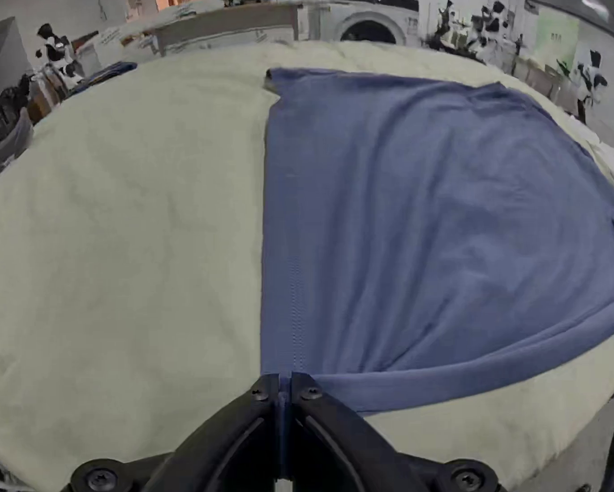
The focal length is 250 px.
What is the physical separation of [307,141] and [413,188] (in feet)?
0.351

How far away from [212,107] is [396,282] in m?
0.288

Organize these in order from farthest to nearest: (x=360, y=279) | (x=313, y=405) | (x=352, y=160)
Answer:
(x=352, y=160), (x=360, y=279), (x=313, y=405)

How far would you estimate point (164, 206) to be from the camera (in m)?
0.176

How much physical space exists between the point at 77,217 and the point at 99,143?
0.493 ft

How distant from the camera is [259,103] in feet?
0.915

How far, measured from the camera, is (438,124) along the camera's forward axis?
0.278 m

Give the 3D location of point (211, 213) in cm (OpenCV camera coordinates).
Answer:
(-7.0, -2.5, 17.8)

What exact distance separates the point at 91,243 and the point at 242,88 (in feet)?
0.962

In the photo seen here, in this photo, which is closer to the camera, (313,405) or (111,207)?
(313,405)

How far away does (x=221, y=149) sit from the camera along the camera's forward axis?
0.218m

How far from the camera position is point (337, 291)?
17.1 centimetres

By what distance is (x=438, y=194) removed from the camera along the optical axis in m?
0.220

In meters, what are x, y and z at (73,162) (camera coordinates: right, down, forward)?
(-0.291, -0.115, 0.221)

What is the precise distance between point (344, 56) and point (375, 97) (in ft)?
1.014

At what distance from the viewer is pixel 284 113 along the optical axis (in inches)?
10.16

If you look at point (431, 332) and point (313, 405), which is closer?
point (313, 405)

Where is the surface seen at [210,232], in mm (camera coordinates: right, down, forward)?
(-67, -10, 170)

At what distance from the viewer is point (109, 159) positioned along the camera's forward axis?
21.6 centimetres

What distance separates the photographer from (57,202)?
0.581 ft

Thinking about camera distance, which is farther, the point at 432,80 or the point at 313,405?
the point at 432,80

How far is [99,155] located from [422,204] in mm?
354

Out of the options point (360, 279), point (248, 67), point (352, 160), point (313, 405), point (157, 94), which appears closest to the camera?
point (313, 405)
